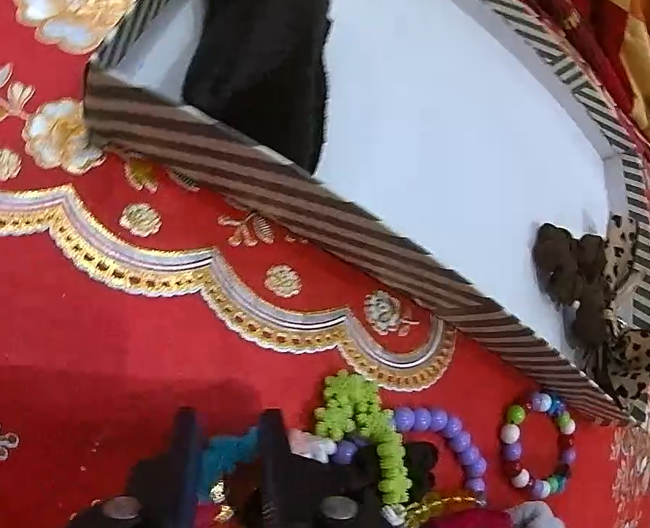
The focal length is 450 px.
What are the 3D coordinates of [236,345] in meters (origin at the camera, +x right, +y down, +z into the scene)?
(-0.028, 0.026, 0.140)

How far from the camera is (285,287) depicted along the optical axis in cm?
15.4

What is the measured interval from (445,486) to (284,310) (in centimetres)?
10.3

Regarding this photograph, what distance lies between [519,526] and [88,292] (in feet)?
0.664

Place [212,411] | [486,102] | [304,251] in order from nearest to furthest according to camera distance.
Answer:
[212,411], [304,251], [486,102]

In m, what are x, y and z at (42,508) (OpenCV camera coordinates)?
(-0.079, 0.071, 0.097)

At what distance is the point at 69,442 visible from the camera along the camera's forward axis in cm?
10.6

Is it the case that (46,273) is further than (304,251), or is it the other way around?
(304,251)

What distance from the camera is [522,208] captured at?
0.779 ft

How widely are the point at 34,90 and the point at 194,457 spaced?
0.130m

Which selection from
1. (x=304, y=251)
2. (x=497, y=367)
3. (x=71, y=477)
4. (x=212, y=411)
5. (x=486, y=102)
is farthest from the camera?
(x=486, y=102)

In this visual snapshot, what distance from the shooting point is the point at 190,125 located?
11.3 cm

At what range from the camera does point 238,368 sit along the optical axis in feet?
0.454

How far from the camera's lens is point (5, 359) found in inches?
4.03

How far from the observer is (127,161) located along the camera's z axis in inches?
5.32

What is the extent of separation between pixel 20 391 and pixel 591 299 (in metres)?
0.275

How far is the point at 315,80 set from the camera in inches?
5.57

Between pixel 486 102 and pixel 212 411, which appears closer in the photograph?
pixel 212 411

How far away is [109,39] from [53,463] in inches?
4.80

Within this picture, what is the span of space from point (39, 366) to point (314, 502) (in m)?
0.086

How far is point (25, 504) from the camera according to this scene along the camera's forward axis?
9.5cm

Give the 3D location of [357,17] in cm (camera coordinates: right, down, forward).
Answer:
(2.3, -12.7, 20.9)

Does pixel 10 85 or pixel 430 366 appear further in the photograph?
pixel 430 366
